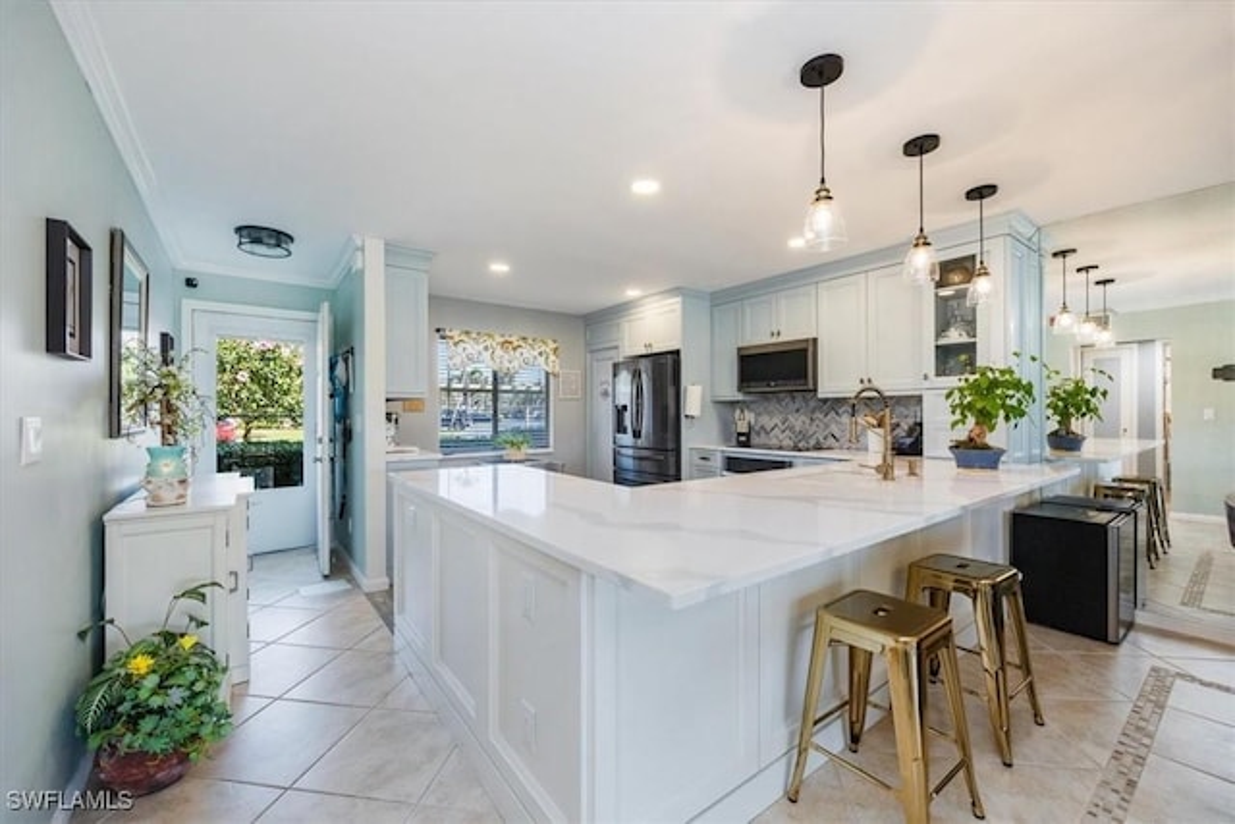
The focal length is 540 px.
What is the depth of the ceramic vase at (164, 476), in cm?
214.5
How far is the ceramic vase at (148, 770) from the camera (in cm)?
166.5
